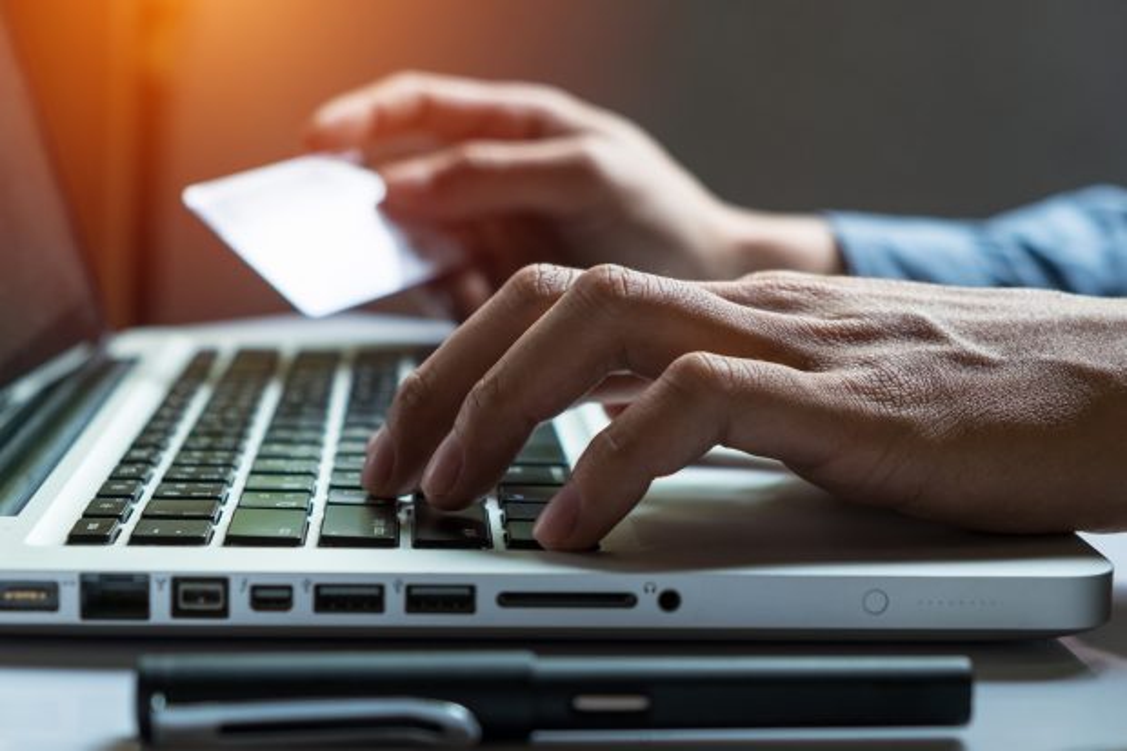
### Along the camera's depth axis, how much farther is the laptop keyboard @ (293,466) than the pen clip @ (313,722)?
The laptop keyboard @ (293,466) is 12 cm farther back.

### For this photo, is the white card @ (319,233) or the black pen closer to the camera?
That would be the black pen.

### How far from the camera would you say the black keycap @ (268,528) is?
About 44 cm from the camera.

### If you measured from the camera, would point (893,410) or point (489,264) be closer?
Should be point (893,410).

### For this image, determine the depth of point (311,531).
About 45 cm.

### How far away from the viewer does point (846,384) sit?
That's 46 cm.

